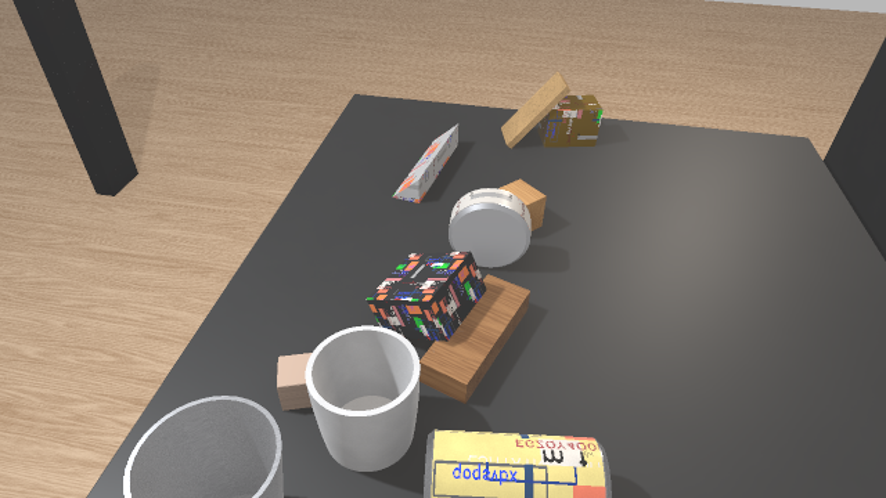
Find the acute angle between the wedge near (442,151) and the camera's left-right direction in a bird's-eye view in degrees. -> approximately 71°
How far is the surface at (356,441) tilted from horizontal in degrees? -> approximately 87°
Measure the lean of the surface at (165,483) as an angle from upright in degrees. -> approximately 8°
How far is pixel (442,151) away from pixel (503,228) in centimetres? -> approximately 21.4 centimetres
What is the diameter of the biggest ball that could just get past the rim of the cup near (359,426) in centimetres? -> approximately 7.3 centimetres
